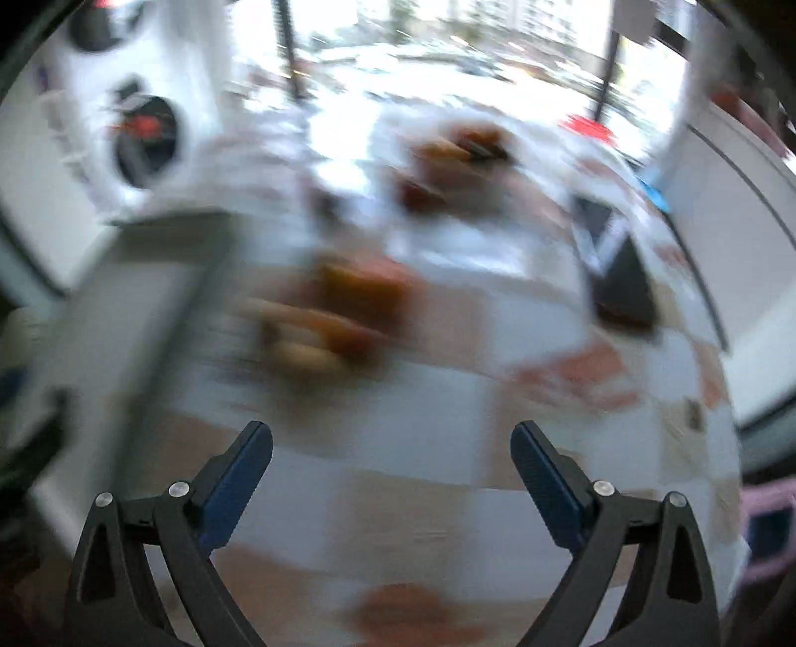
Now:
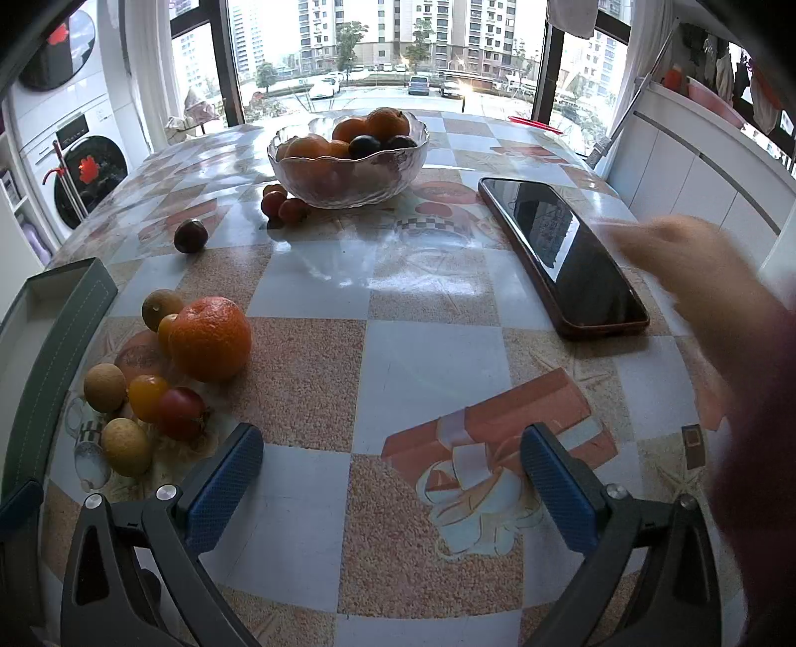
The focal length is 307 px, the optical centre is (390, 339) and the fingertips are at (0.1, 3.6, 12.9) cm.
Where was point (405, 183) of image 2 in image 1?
[496, 183]
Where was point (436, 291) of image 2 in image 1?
[525, 274]
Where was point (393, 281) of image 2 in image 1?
[494, 263]
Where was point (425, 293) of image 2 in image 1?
[517, 275]
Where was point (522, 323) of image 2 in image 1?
[583, 307]
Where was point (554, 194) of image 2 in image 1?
[610, 209]
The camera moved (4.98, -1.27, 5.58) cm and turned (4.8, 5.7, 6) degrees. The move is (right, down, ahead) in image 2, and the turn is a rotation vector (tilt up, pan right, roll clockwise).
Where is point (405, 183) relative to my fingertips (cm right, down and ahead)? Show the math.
Match in image 1: (496, 183)
Lens distortion: too large to triangulate
Depth by eye: about 20.1 cm
Right of the camera: about 1.1 cm
Down from the camera: about -11.3 cm
Offset = (right, down, depth) - fingertips = (1.1, -11.3, 20.1) - (0.1, 3.6, 12.9) = (1.0, -14.9, 7.2) cm
Between the fingers? no
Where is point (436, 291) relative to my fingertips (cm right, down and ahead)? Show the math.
Match in image 1: (525, 274)
Lens distortion: too large to triangulate
Depth by eye: about 15.7 cm
Right of the camera = (x - centre x) * depth / focal length = (436 - 390) * 15.7 / 307 = 2.4 cm
Down from the camera = (y - centre y) * depth / focal length = (291 - 339) * 15.7 / 307 = -2.5 cm
Offset = (right, down, depth) - fingertips = (2.4, -2.5, 15.7) - (0.1, 3.6, 12.9) = (2.3, -6.1, 2.8) cm
Between the fingers? no
